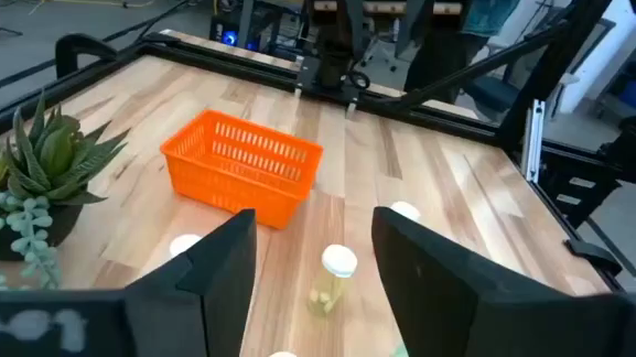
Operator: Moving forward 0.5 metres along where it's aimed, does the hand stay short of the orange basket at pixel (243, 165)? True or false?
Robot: false
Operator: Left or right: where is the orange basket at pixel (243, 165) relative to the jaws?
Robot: left
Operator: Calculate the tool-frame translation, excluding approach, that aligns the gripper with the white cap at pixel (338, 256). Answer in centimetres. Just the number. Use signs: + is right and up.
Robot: [+3, -11]
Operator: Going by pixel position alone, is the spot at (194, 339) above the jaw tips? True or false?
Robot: false
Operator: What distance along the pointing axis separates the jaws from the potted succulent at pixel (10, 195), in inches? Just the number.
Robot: 5
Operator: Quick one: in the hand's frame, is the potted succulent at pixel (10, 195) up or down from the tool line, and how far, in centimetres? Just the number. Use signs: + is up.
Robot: -5
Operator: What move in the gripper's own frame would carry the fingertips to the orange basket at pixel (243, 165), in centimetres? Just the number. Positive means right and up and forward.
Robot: [-6, -10, +32]
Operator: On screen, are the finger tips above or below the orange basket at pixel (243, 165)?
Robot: below
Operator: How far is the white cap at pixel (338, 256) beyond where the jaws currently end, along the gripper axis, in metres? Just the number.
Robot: 0.14
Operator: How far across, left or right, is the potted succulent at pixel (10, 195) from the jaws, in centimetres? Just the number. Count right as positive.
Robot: -20
